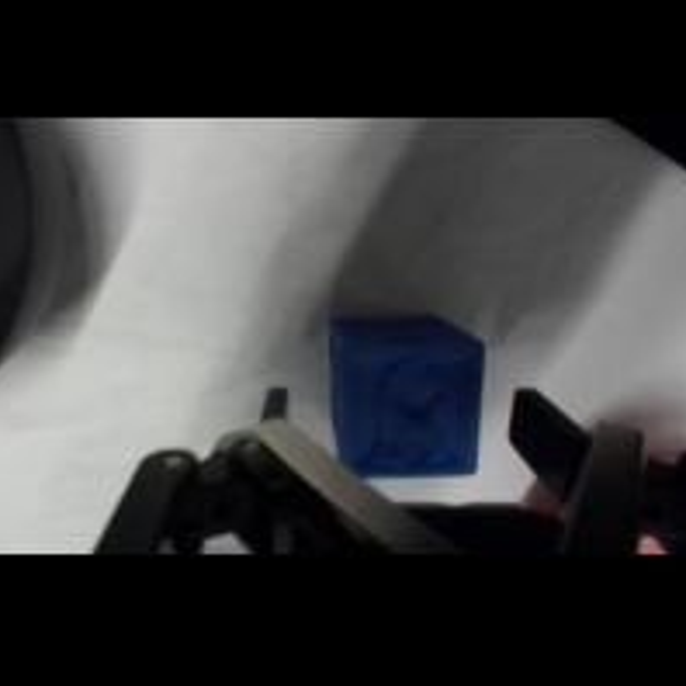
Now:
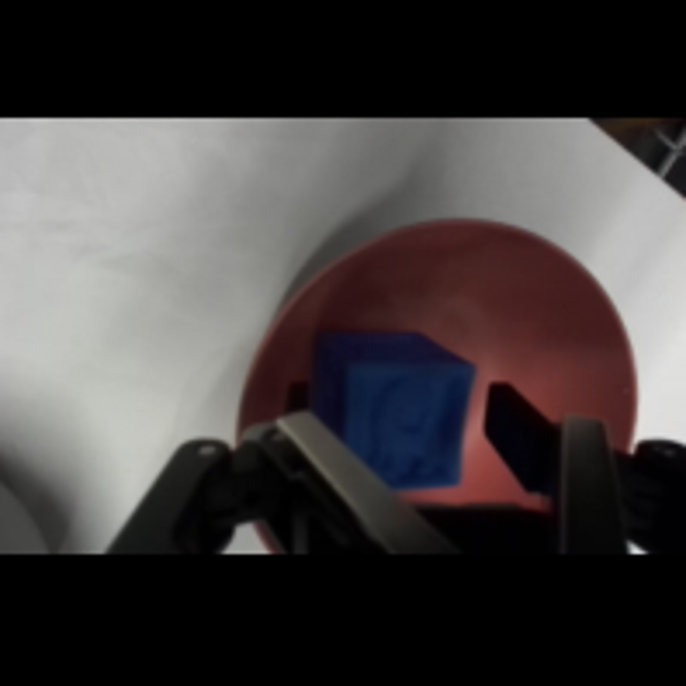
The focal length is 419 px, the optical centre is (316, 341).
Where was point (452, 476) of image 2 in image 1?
moved
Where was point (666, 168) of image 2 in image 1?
out of view
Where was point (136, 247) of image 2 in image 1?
hidden
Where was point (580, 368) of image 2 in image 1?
out of view
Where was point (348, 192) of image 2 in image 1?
[606, 383]
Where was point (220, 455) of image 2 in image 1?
on the gripper
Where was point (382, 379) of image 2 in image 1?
moved
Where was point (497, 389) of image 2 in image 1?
on the gripper
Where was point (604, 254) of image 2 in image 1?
out of view
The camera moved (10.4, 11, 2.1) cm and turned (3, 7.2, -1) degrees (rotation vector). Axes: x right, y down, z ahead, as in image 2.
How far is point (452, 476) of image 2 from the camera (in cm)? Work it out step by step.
In image 1: it moved, so can't triangulate
Depth by eye ≈ 15.7 cm
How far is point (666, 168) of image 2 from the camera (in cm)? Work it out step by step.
In image 1: out of view, so can't triangulate
Depth by eye ≈ 123.8 cm
